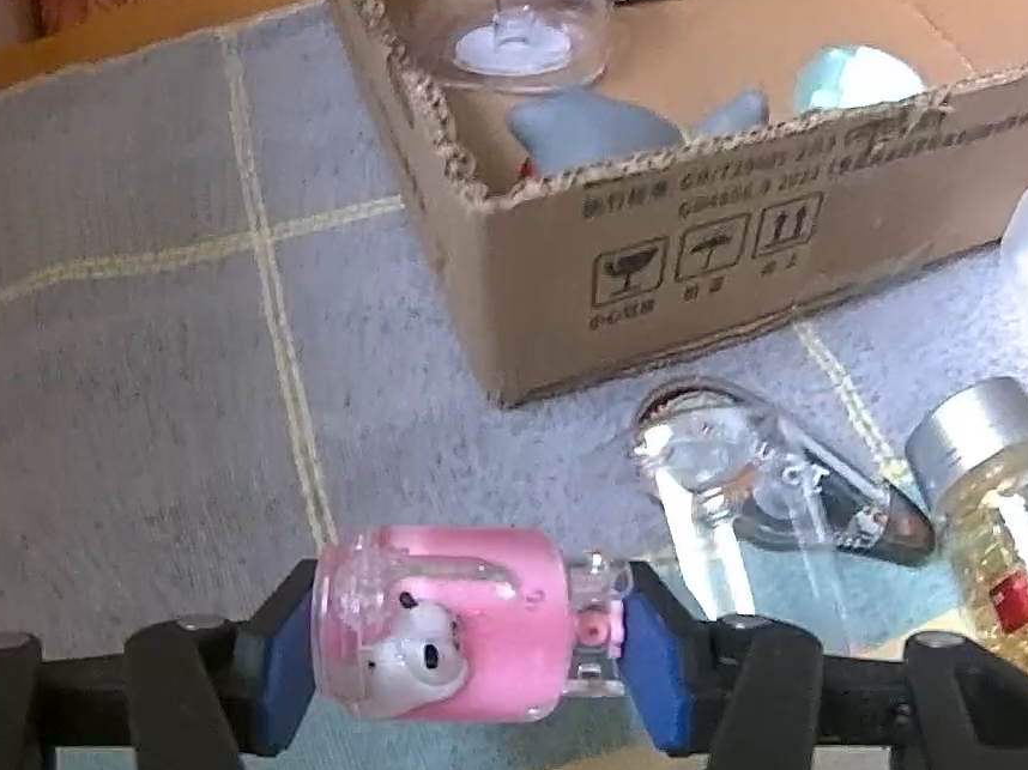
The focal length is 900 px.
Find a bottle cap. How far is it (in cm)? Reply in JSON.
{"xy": [996, 416], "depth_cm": 19.6}
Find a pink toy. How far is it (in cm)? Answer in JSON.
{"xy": [429, 622], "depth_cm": 12.6}
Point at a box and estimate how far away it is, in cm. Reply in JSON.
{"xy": [642, 260], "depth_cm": 21.9}
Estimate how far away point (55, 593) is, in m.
0.217
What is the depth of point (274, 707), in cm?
10.0
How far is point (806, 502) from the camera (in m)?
0.220
